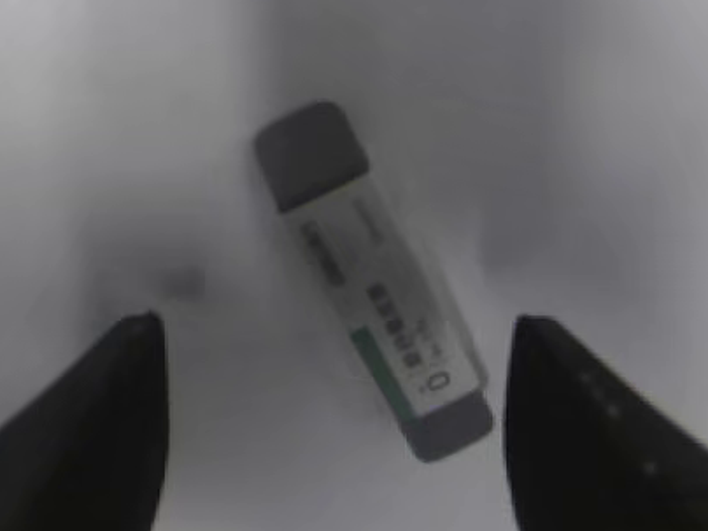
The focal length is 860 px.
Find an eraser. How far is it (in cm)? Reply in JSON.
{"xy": [372, 279], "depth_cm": 13.7}
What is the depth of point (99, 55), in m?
0.13
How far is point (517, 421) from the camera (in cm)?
11.4
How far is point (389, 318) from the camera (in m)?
0.14
